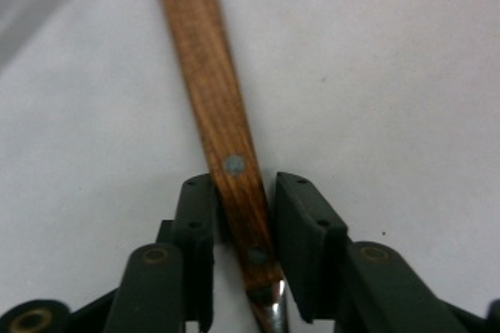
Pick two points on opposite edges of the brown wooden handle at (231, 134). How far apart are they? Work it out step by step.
Real size: about 1.3 cm
Opposite edges: (202, 142), (249, 130)
Apparent size = sqrt((249 - 202)^2 + (142 - 130)^2) = 49 px
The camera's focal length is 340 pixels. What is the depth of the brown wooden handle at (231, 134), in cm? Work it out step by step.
Distance from the camera = focal length * real size / apparent size = 340 * 1.3 / 49 = 9.0 cm
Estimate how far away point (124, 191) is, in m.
0.109
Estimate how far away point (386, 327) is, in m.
0.049
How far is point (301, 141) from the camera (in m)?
0.108
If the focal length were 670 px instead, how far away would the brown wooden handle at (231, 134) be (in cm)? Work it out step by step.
Distance from the camera = focal length * real size / apparent size = 670 * 1.3 / 49 = 17.8 cm
